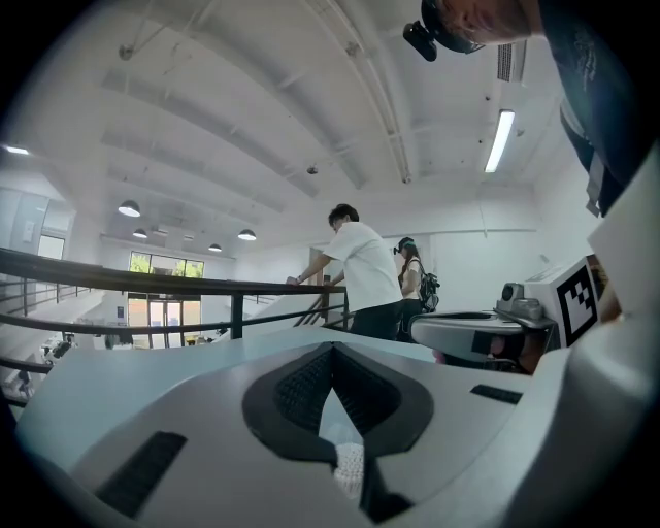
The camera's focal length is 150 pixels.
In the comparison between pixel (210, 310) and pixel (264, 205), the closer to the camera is pixel (264, 205).
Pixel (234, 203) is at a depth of 4.31 meters.
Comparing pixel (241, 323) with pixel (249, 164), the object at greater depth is pixel (249, 164).
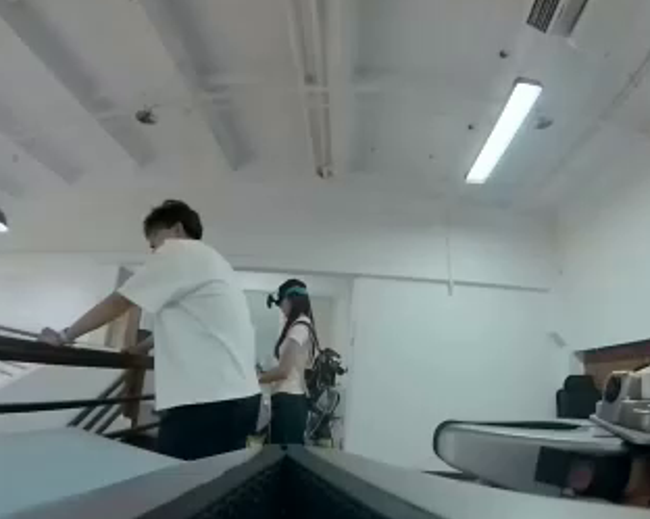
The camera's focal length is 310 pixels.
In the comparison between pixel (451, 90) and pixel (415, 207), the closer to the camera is pixel (451, 90).
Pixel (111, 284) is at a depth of 3.59 meters.
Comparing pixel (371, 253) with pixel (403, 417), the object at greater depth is pixel (371, 253).
